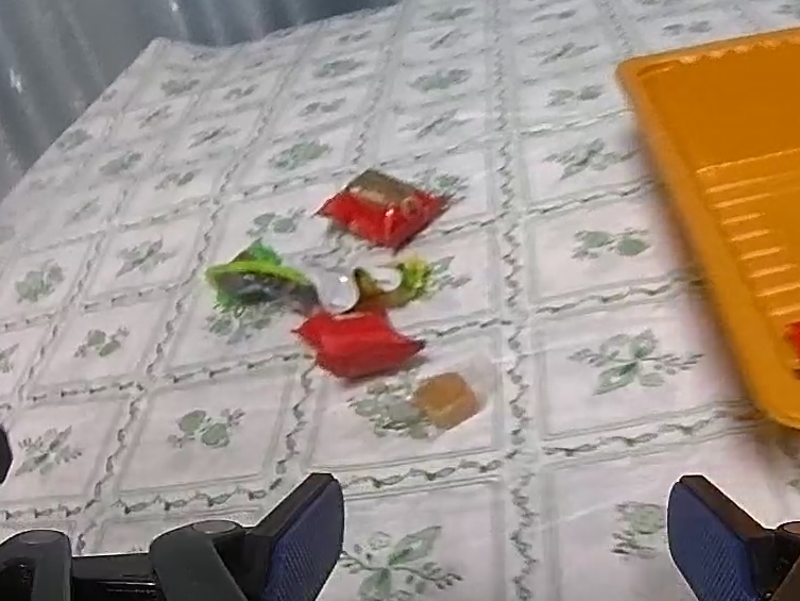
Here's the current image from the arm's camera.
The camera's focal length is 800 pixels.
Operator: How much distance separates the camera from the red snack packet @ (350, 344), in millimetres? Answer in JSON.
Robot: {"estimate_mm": 349}
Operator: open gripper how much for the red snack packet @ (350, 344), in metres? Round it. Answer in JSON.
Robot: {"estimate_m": 0.03}
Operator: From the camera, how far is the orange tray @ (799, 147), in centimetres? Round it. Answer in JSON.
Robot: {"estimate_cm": 43}
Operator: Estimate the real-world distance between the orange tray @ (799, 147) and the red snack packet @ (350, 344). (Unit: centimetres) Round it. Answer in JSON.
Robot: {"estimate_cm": 27}
